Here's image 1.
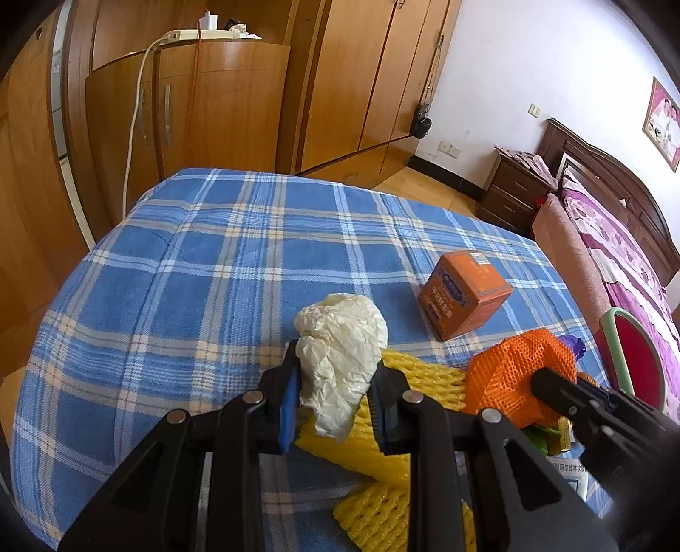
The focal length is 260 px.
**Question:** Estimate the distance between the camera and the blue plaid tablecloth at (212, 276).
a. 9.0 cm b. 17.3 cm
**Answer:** b.

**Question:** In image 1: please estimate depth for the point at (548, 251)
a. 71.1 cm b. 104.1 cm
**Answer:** b.

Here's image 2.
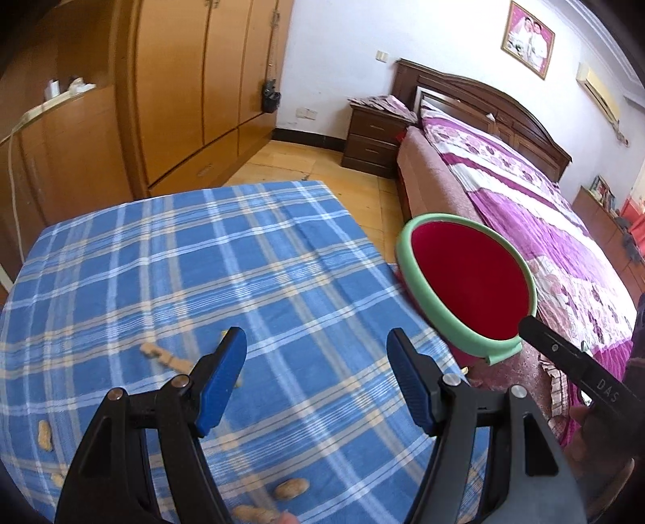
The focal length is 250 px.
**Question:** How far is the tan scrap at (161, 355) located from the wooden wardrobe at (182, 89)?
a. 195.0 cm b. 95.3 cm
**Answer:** b.

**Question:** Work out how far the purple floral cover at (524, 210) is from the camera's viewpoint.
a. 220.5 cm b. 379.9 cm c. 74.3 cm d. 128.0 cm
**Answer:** c.

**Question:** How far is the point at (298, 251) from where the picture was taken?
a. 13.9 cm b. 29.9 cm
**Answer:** b.

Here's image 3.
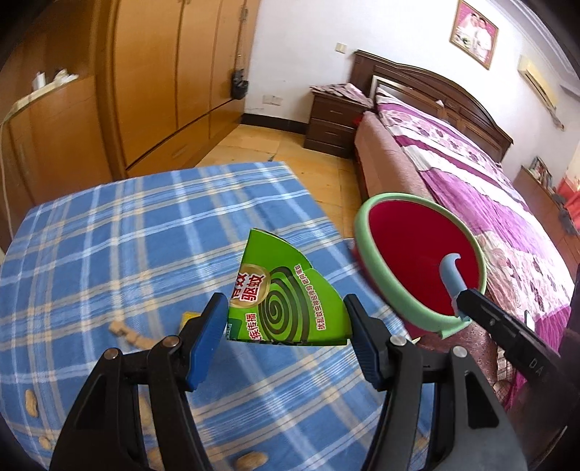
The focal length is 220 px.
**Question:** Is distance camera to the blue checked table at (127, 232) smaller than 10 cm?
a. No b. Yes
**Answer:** a.

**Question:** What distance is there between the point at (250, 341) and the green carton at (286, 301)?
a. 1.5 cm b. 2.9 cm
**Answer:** b.

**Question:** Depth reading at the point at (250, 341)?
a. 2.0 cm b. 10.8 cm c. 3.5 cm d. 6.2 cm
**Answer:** b.

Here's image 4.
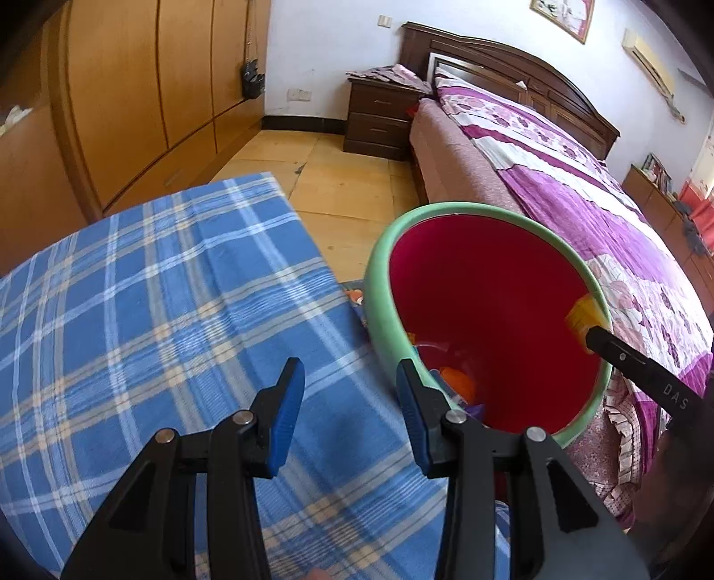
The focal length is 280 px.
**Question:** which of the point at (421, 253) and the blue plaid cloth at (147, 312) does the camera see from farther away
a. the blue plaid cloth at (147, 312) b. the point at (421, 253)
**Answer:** b.

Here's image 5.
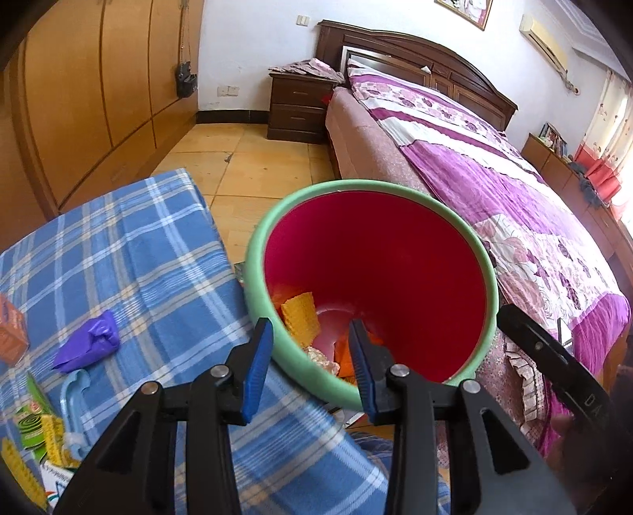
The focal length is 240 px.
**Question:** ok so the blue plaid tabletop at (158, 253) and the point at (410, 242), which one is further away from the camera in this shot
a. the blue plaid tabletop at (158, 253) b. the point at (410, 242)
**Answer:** b.

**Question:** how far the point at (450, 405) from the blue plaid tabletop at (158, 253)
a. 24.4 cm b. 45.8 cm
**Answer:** a.

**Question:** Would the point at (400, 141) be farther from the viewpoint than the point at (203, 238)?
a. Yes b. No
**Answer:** a.

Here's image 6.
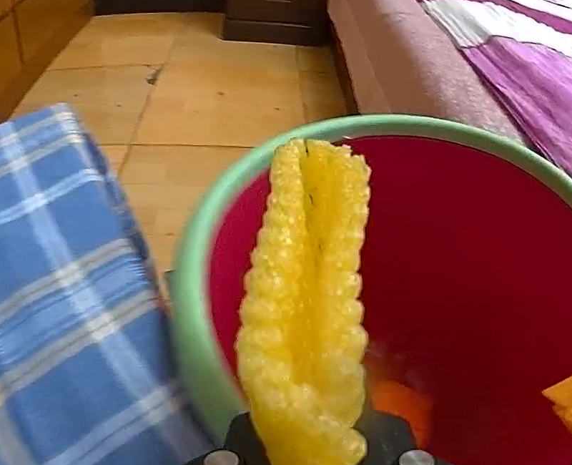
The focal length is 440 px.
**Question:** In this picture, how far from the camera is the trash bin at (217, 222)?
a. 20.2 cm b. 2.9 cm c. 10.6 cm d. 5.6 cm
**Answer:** a.

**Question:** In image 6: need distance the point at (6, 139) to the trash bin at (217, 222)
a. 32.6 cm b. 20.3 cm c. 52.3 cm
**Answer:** b.

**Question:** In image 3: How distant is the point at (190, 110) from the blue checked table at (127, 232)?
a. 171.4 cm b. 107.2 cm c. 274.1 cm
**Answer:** b.

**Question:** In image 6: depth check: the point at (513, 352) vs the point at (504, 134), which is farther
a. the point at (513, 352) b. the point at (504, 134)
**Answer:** b.

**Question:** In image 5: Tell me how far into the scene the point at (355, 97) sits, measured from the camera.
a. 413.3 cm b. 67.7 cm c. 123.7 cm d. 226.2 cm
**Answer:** c.

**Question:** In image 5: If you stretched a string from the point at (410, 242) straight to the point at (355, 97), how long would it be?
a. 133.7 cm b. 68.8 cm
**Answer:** a.

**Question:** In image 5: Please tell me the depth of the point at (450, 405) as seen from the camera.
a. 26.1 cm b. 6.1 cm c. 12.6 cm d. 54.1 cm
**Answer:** b.

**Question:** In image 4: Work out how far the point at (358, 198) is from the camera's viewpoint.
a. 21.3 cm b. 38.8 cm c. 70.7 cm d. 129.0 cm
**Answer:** d.

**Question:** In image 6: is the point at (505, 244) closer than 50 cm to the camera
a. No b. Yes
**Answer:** b.

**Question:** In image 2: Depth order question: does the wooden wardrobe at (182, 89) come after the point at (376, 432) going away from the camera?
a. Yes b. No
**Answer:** a.

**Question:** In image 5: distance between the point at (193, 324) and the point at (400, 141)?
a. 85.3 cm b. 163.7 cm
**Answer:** a.

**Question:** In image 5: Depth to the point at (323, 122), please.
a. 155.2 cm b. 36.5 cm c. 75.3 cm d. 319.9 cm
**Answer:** a.

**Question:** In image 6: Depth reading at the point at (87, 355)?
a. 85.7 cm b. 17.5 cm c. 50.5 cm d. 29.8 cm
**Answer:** b.

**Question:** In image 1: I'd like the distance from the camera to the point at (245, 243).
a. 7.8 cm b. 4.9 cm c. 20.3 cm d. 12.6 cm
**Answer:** c.

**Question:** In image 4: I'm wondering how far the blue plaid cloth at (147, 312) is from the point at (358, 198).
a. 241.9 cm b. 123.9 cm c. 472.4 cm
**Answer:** b.

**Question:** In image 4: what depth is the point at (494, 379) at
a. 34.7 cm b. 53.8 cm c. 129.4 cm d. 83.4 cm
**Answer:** a.

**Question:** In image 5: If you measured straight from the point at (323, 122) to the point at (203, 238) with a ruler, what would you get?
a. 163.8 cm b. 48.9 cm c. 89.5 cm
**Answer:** a.

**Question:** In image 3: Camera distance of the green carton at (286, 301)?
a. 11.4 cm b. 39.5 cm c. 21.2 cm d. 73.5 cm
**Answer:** a.

